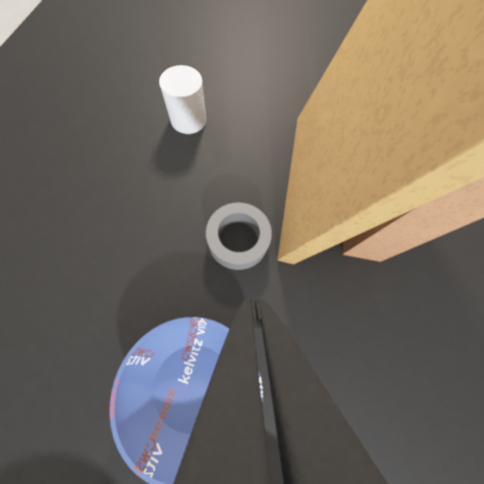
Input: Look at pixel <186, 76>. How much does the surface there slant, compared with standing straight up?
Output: roughly 90 deg
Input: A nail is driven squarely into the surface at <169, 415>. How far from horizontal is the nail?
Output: roughly 90 deg
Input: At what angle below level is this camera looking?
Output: roughly 71 deg
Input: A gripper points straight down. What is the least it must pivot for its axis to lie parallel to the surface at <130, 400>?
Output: roughly 37 deg
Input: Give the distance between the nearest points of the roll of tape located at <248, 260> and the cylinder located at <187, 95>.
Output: roughly 0.09 meters
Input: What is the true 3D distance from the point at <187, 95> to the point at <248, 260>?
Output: roughly 0.14 meters
